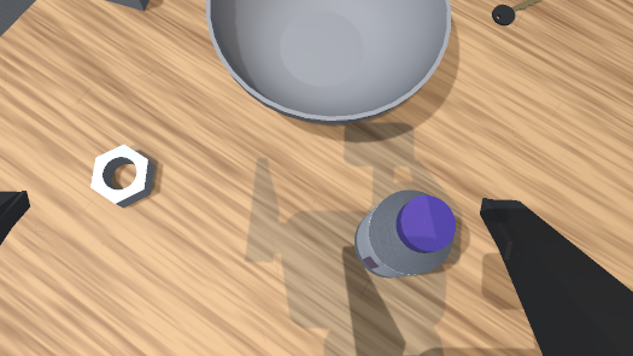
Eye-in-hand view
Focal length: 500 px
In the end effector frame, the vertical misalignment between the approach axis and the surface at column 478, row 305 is 21.2 cm down.
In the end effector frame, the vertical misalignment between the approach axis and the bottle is 10.7 cm down.
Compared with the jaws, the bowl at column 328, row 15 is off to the right.
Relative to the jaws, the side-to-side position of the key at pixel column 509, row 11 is 19.2 cm to the right.
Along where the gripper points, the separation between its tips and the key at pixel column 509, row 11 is 35.6 cm.
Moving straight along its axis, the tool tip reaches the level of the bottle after 13.0 cm.
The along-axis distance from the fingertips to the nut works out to 23.6 cm.
